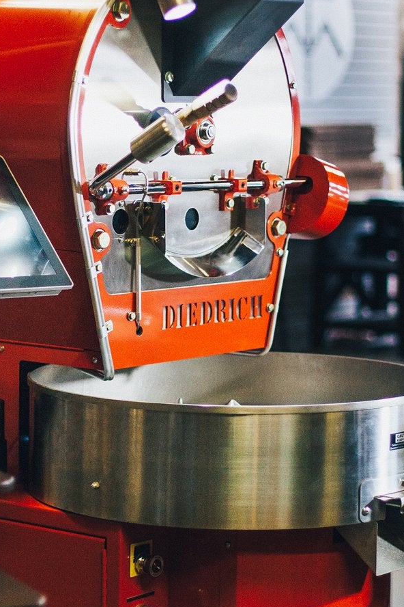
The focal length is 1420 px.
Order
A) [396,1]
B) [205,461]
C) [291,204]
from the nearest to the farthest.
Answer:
[205,461] < [291,204] < [396,1]

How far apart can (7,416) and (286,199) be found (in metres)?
0.70

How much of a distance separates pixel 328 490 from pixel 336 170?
27.6 inches

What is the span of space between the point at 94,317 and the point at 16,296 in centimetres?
29

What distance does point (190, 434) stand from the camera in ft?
7.50

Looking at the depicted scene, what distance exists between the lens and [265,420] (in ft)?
7.48

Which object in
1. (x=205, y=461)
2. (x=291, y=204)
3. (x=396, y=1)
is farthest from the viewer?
(x=396, y=1)

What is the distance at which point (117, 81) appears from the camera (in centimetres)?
237

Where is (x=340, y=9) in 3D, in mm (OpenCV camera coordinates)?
(1074, -2275, 11020)

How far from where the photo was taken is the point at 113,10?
2.34 metres

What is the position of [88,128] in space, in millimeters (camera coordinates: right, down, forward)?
(-185, -284, 2307)

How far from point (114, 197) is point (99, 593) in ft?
2.14

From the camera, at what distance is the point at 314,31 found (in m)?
10.8

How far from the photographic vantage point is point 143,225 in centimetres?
244

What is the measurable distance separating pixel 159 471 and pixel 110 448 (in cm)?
9

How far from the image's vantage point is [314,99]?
10.9 metres

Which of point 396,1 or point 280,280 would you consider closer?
point 280,280

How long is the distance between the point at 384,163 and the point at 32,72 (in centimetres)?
936

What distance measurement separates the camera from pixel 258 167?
266cm

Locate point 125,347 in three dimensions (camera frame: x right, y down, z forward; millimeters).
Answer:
(-130, 75, 2429)

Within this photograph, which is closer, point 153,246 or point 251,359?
point 153,246

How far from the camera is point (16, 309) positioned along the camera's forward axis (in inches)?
97.0

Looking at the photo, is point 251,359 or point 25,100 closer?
point 25,100
